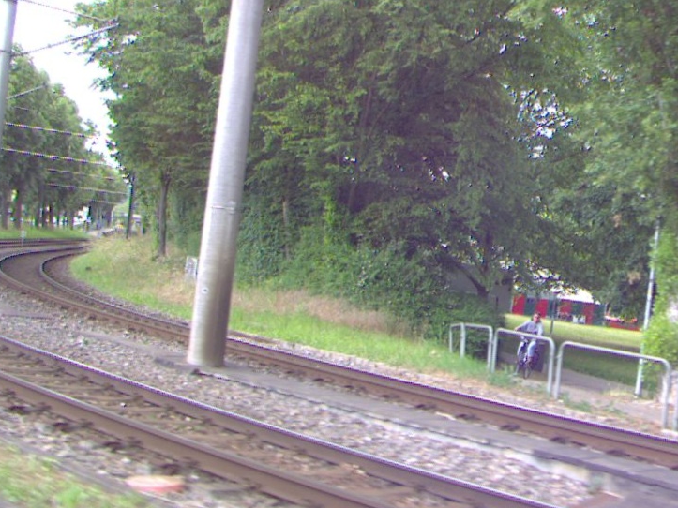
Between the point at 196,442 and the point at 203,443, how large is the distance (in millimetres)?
101

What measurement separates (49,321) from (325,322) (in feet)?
23.6

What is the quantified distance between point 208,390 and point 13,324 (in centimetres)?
701

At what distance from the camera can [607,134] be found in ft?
48.6

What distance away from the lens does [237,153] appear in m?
12.2

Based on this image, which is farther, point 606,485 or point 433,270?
point 433,270

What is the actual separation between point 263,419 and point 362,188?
2336 centimetres

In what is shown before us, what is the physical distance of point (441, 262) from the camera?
31800 millimetres

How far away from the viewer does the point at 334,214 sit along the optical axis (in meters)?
27.5

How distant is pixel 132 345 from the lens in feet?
44.6

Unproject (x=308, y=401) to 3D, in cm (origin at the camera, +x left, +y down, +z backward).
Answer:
(31, 154, -1014)

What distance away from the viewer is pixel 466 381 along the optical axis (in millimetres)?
14701

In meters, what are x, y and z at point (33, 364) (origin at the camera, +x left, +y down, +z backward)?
(3.65, 1.31, -12.03)

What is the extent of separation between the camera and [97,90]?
42.1m

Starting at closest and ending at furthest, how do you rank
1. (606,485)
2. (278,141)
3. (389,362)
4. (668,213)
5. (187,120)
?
(606,485) < (668,213) < (389,362) < (278,141) < (187,120)

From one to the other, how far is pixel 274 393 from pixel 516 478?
3.74m

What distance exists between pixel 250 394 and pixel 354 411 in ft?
5.30

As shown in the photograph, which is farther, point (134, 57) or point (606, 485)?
point (134, 57)

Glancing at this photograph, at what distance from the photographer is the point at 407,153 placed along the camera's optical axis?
30.7 meters

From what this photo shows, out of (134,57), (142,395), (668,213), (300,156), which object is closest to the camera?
(142,395)

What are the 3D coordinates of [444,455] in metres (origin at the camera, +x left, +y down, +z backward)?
(-0.95, 1.75, -8.21)

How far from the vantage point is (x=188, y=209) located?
42.2 m

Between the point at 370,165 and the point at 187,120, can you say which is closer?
the point at 370,165
